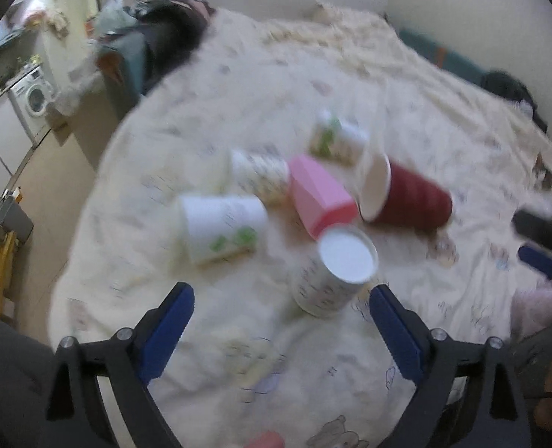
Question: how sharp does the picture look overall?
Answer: a bit soft and blurry

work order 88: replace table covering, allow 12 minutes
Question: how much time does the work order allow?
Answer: the work order allows 12 minutes.

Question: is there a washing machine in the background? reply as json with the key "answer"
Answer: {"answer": "yes"}

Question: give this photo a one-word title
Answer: cups

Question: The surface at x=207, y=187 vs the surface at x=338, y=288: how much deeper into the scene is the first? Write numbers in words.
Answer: Six inches

